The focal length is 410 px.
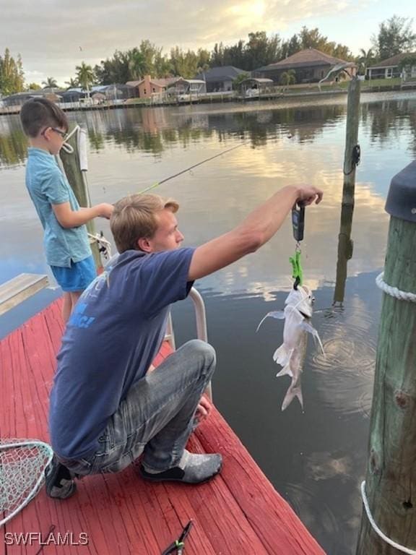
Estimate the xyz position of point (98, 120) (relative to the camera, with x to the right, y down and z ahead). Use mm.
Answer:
(-12041, -17287, 45281)

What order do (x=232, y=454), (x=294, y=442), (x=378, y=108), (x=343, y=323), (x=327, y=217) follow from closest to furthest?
(x=232, y=454)
(x=294, y=442)
(x=343, y=323)
(x=327, y=217)
(x=378, y=108)

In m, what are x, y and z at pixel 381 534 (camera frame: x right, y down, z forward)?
(0.71, 1.05, 1.69)

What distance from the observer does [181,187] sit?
42.1ft

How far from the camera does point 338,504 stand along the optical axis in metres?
3.36

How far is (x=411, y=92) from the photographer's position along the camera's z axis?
43500mm

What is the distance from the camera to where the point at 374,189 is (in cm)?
1091

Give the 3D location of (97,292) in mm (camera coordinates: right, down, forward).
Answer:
(-472, 63, 1750)

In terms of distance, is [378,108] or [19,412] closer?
[19,412]

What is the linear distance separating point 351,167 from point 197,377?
8786 millimetres

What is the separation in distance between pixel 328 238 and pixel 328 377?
172 inches

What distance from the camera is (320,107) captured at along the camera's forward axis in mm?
35375

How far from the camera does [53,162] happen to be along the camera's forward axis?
295cm

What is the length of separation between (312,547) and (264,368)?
9.98 feet

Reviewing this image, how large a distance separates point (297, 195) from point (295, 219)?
0.21 m

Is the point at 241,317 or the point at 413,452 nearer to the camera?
the point at 413,452

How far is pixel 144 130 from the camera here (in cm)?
2952

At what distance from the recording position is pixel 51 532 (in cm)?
205

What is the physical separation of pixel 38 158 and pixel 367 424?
3769mm

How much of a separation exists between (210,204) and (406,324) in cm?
954

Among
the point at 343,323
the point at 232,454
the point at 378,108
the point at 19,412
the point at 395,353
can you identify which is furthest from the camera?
the point at 378,108

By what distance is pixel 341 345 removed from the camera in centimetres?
527

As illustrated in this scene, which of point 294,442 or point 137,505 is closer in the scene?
point 137,505
